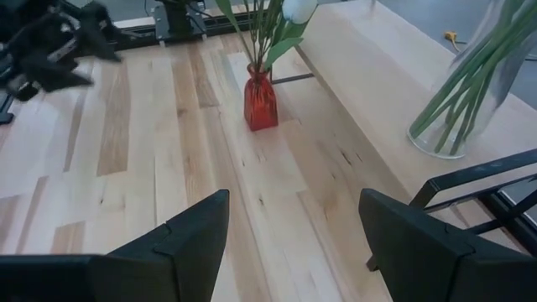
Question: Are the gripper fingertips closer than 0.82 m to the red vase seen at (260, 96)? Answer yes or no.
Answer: yes

